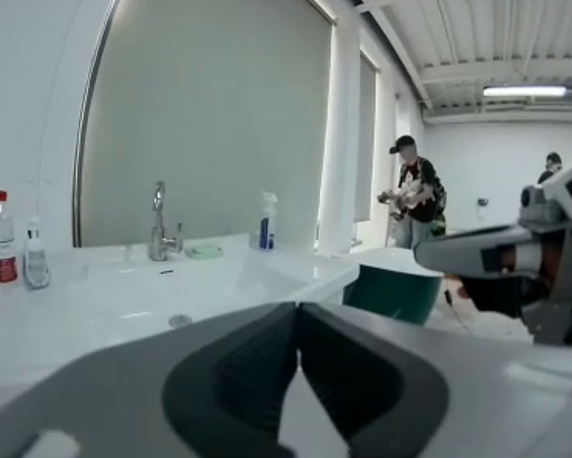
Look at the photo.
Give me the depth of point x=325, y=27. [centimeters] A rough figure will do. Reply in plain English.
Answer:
The z-distance from the camera to point x=325, y=27 is 147 cm.
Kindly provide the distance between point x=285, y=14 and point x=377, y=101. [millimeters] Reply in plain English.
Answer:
Measured point to point, point x=285, y=14 and point x=377, y=101 are 1710 mm apart.
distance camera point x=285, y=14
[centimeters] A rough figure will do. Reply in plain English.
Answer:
Point x=285, y=14 is at a depth of 114 cm.
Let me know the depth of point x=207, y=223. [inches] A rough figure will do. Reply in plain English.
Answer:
The camera is separated from point x=207, y=223 by 44 in.
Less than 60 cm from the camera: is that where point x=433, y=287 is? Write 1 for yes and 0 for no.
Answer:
0
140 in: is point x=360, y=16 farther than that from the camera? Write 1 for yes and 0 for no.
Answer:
0
